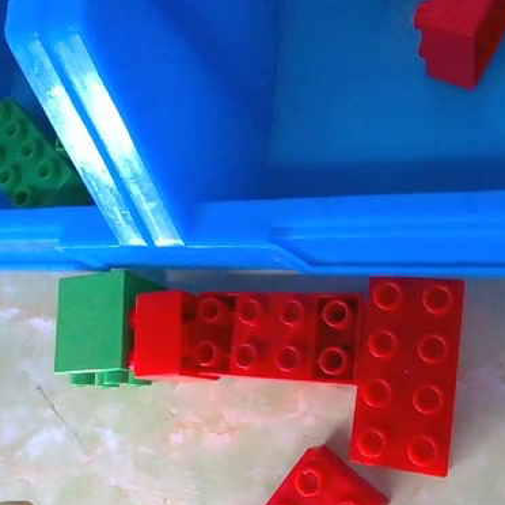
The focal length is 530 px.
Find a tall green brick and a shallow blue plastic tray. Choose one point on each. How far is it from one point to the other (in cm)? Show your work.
Tall green brick: at (94, 330), depth ≈ 20.2 cm
Shallow blue plastic tray: at (242, 126), depth ≈ 19.9 cm
Offset across the image ≈ 9.6 cm
Depth offset = 20.2 - 19.9 = 0.3 cm
Distance = √(offset across the image² + depth offset²) = √(9.6² + 0.3²) = 9.6 cm
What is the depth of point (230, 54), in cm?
18.8
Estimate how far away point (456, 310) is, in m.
0.168
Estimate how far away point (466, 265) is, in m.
0.162
